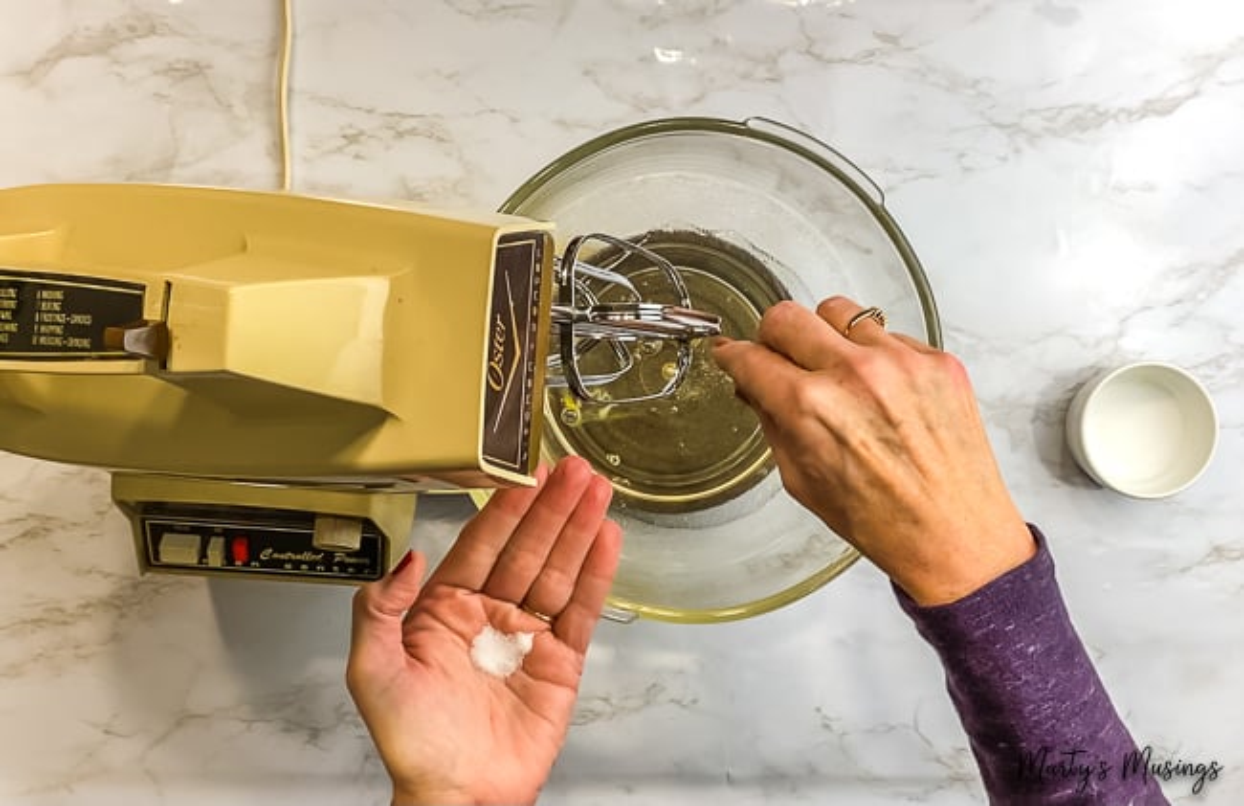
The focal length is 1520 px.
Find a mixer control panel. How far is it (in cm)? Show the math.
Location: (257, 544)
Edges: (138, 533), (387, 556)
Span in pixels = sqrt((387 - 138)**2 + (556 - 533)**2) = 250 px
Real span ~ 11.6 cm
Depth = focal length * real span / span in pixels = 1520 * 11.6 / 250 = 70.5 cm
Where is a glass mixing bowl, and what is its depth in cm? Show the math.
Location: (730, 270)
Edges: (699, 619), (733, 125)
Span in pixels = sqrt((733 - 699)**2 + (619 - 125)**2) = 495 px
Real span ~ 24.8 cm
Depth = focal length * real span / span in pixels = 1520 * 24.8 / 495 = 76.2 cm
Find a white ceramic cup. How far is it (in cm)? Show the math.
Location: (1143, 429)
Edges: (1066, 424), (1216, 433)
Span in pixels = sqrt((1216 - 1066)**2 + (433 - 424)**2) = 150 px
Real span ~ 7.7 cm
Depth = focal length * real span / span in pixels = 1520 * 7.7 / 150 = 78.0 cm
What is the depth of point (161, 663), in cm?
77.8
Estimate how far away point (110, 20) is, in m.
0.797
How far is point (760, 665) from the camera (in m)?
0.789
